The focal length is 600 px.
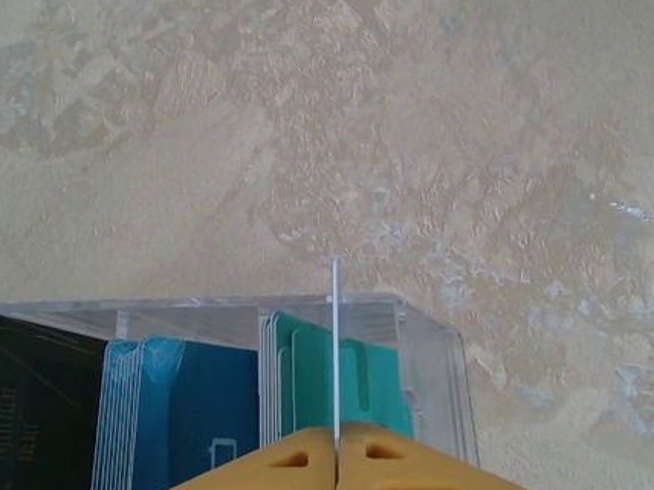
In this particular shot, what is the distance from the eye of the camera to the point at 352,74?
230 millimetres

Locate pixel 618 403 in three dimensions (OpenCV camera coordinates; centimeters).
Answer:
(8.5, 4.6, 17.4)

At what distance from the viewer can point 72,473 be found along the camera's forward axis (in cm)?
13.6

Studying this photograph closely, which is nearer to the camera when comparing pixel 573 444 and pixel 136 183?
pixel 573 444

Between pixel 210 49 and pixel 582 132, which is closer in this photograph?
pixel 582 132

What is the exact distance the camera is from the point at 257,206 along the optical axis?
214mm

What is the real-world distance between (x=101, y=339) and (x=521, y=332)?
0.402 ft

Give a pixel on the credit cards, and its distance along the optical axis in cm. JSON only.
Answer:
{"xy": [174, 405], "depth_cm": 13.3}

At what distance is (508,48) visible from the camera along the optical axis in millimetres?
225

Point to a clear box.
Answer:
(434, 344)

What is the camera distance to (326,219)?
0.208 m

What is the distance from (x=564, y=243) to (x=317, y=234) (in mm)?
82

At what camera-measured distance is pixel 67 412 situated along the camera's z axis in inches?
5.48

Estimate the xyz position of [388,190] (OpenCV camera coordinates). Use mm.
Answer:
(22, -19, 209)

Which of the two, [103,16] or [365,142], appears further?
[103,16]

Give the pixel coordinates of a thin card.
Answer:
[335, 344]

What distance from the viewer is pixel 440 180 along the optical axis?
0.682ft

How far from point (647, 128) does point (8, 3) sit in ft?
0.908

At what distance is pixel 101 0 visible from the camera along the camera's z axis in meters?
0.263

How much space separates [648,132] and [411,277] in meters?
0.098
